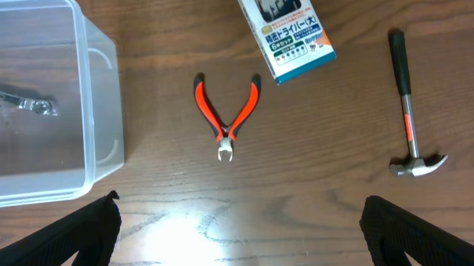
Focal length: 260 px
Input: How far is the pliers at (226, 135) from my fingertips in mm?
Output: 225 mm
Input: How far ahead of the fingertips, along the approach axis, is the hammer at (417, 167) in mm?
Output: 188 mm
Input: How far does the hammer at (417, 167) sit to either side of the jaws in mm?
Output: 218 mm to the right
